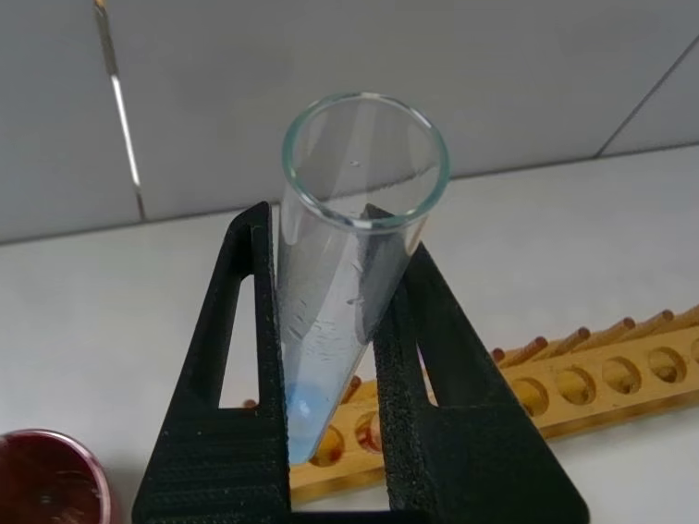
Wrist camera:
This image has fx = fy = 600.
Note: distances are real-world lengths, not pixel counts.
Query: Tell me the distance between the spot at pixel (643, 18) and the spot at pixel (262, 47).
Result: 25.4 centimeters
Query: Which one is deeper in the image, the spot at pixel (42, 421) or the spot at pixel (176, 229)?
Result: The spot at pixel (176, 229)
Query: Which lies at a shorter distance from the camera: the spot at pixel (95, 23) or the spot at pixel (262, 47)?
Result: The spot at pixel (95, 23)
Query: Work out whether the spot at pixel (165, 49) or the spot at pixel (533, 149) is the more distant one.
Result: The spot at pixel (533, 149)
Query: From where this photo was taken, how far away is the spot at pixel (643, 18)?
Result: 41.0 centimeters
